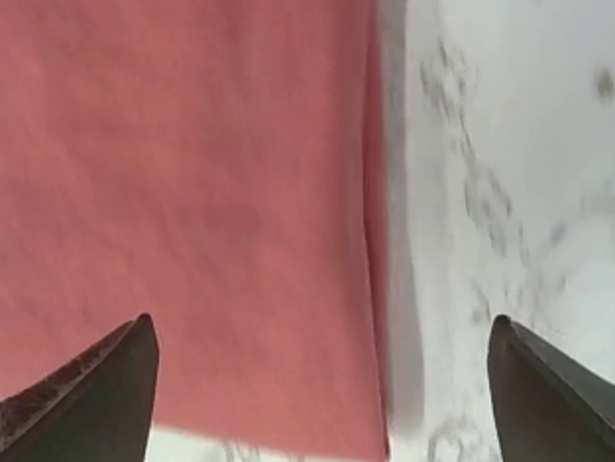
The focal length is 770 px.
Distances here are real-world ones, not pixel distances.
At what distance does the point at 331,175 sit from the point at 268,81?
0.029 meters

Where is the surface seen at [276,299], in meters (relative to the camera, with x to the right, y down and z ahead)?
(-0.008, 0.018, 0.204)

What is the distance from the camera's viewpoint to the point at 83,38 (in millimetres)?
212

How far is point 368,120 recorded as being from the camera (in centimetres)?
20.0

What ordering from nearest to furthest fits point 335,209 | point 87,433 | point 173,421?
point 87,433
point 335,209
point 173,421

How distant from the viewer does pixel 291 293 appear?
20.3cm

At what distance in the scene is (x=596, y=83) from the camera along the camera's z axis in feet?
0.592

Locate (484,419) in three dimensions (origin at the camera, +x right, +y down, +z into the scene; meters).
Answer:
(0.049, 0.052, 0.212)

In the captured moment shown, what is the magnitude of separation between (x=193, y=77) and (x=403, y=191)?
0.063 metres

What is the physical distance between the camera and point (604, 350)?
19.5 centimetres

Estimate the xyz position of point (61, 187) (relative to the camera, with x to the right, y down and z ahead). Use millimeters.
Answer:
(-70, -12, 221)

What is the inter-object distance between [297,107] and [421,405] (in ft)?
0.300

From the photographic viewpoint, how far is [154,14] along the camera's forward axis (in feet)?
0.672

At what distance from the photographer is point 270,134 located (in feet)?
0.647

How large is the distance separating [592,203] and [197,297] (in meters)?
0.106

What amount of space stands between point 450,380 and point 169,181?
9.5 cm

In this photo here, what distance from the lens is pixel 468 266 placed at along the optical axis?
20.3 cm

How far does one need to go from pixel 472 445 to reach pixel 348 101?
0.335 ft

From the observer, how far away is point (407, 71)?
0.197 meters

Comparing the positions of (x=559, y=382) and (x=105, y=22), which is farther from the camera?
(x=105, y=22)

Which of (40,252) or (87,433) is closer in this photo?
(87,433)

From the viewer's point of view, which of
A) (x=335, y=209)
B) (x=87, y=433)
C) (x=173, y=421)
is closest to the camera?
(x=87, y=433)

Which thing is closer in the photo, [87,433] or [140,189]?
[87,433]
